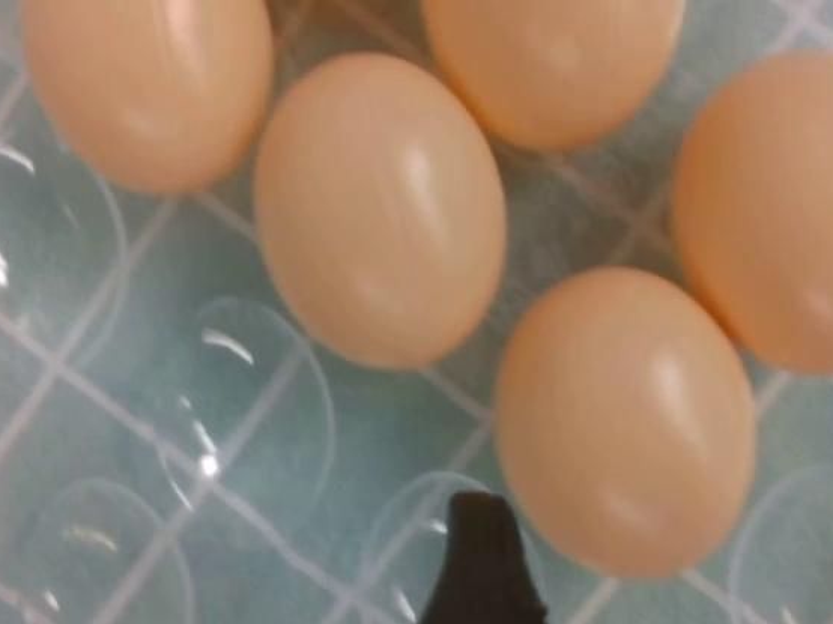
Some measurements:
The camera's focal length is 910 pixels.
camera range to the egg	6 inches
